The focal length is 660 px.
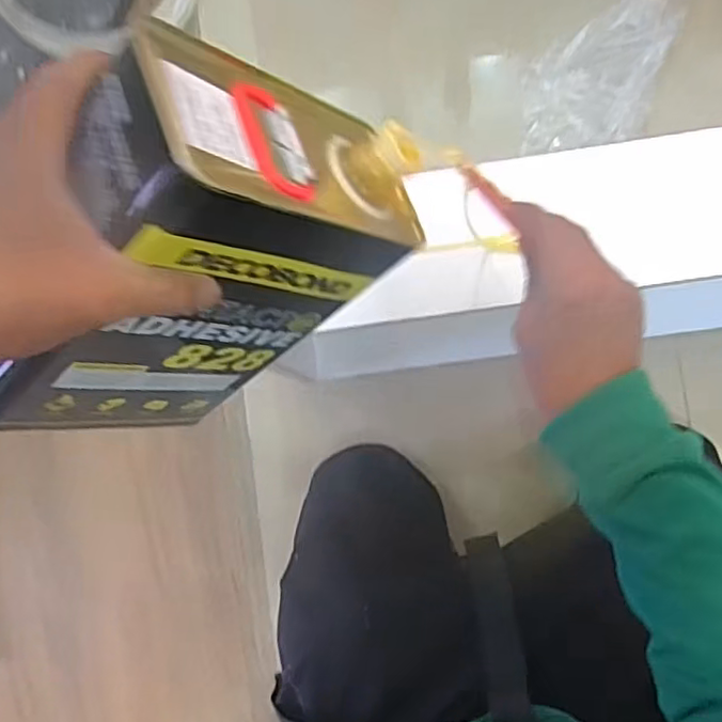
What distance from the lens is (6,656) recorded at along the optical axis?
2.898 ft

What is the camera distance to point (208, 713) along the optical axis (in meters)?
0.797

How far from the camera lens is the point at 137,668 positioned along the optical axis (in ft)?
2.753

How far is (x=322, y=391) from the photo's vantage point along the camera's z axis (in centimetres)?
81.9

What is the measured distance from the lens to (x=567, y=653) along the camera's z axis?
19.15 inches

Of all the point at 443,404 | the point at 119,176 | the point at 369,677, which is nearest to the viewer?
the point at 119,176

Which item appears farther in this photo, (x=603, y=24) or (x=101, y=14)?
(x=101, y=14)

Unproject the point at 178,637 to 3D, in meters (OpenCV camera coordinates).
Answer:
(-0.229, 0.351, 0.831)

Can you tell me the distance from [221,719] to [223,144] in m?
0.725

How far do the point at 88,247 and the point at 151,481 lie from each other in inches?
24.54

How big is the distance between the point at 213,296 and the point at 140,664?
2.205 feet

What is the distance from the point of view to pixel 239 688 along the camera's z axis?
0.790 meters

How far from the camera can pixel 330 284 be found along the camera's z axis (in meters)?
0.400

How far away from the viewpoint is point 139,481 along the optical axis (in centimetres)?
87.3

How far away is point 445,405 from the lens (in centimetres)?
76.9

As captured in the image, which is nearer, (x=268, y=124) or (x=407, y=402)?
(x=268, y=124)

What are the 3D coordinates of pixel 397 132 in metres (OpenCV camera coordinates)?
(0.022, -0.121, 0.375)

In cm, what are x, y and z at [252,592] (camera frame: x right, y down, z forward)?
(-13.4, 29.0, 81.6)

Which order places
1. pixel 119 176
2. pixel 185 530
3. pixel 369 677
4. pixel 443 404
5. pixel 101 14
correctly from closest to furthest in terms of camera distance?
pixel 119 176
pixel 369 677
pixel 443 404
pixel 185 530
pixel 101 14

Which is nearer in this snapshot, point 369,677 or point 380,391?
point 369,677

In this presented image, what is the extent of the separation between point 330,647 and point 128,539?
425mm

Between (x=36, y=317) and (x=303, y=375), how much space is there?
0.535 m

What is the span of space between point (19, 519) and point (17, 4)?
65.8cm
